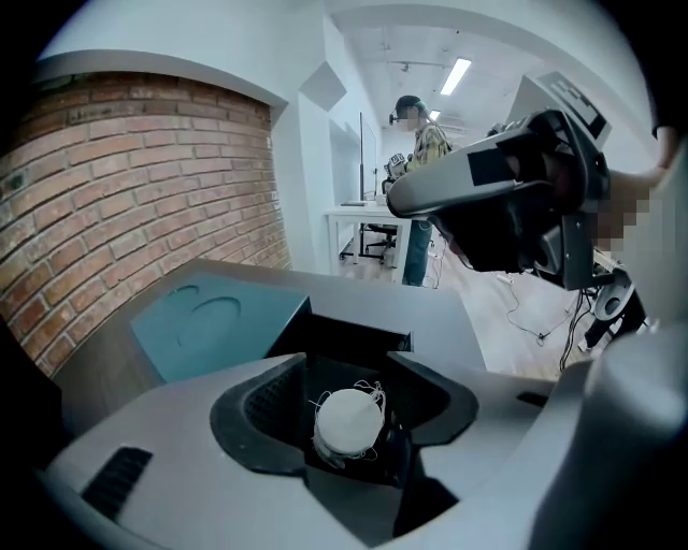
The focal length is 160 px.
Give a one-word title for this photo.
Workshop

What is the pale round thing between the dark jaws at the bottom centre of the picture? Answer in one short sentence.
It is a round, off-white object with loose threads around it.

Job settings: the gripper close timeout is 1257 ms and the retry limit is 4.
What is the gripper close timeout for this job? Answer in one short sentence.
The gripper close timeout is 1257 ms.

Depth of the spot at pixel (462, 170) from the viewer? Measure in metres.
0.072 m.

How much larger is the depth of the spot at pixel (356, 231) than that of the spot at pixel (298, 295)? Measure in metres.
1.578 m.

Find the depth of the teal flat panel at pixel (211, 322). Measure in metres.
0.139 m.

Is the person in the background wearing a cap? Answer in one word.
Yes

